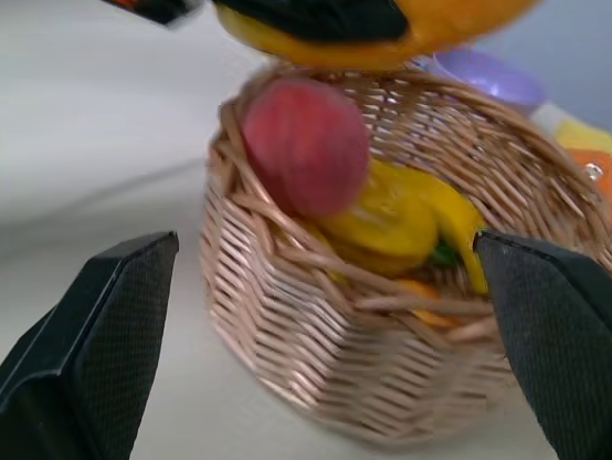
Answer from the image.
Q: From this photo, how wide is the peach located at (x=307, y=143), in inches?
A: About 2.3 in.
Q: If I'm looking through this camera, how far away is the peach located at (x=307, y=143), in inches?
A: About 7.4 in.
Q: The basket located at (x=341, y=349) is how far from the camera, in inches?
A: About 6.5 in.
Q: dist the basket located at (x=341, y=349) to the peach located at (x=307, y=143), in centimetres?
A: About 8.7 cm.
